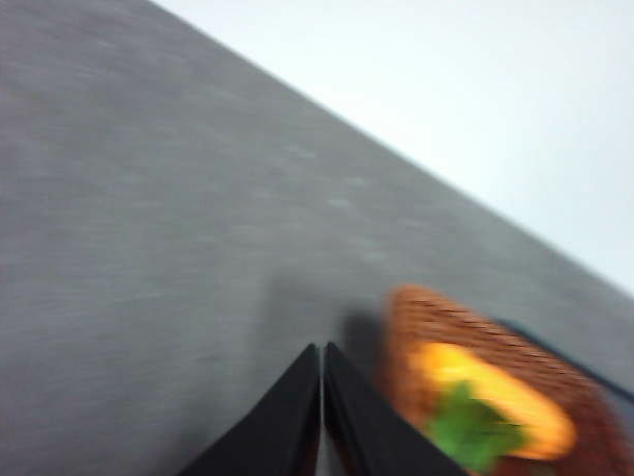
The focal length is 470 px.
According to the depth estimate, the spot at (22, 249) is 0.254 m from the camera.
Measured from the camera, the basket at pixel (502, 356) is 0.335 m away.
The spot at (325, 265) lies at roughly 0.401 m from the camera.
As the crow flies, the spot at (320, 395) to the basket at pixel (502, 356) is 0.270 m.
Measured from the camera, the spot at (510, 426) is 0.245 m away.
